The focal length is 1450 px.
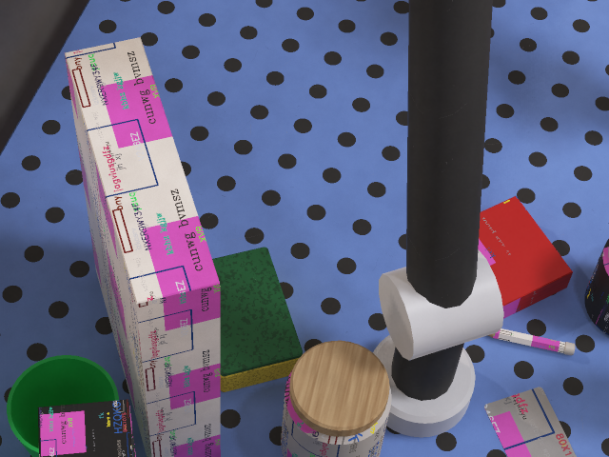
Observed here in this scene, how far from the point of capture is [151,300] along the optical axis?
2.978 ft

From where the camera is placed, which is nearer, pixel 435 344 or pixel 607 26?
pixel 435 344

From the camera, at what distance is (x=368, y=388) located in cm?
108.5

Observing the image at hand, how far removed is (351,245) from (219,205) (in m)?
0.12

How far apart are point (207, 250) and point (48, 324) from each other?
348mm

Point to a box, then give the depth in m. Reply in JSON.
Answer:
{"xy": [520, 256], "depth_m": 1.257}

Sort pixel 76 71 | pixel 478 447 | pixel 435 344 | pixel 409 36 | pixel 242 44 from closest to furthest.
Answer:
1. pixel 409 36
2. pixel 76 71
3. pixel 435 344
4. pixel 478 447
5. pixel 242 44

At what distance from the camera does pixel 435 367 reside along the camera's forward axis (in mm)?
1122

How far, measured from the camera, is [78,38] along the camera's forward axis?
1399mm

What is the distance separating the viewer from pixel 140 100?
98.9cm

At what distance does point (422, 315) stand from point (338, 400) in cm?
9.3

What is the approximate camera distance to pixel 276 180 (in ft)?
4.34

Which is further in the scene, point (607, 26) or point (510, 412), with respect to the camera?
point (607, 26)

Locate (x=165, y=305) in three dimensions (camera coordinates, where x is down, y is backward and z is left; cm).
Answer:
(4.9, -91.8, 8.8)

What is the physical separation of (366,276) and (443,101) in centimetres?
37.4

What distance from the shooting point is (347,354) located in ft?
3.61

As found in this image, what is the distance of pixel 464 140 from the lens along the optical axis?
945 mm

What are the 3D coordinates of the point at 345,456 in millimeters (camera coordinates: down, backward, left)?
(173, -1102, -31)
